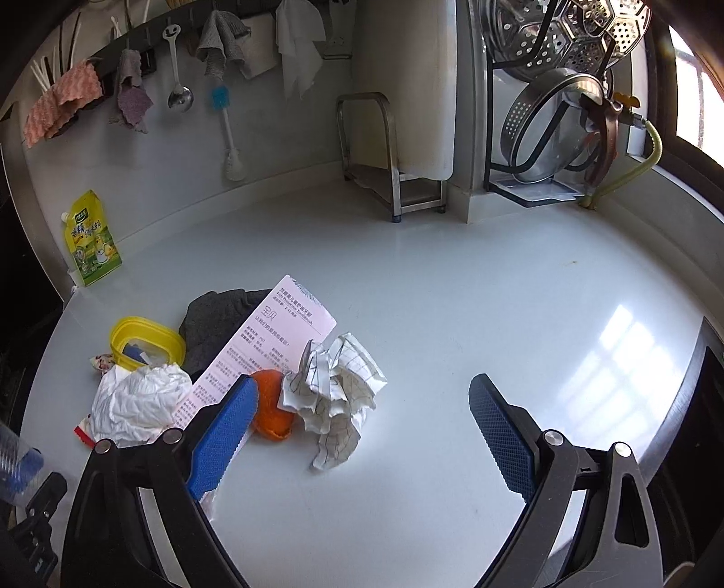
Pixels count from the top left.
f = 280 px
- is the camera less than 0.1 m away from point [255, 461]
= Nope
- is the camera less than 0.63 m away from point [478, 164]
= Yep
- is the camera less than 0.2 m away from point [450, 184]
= Nope
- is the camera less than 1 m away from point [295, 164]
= Yep
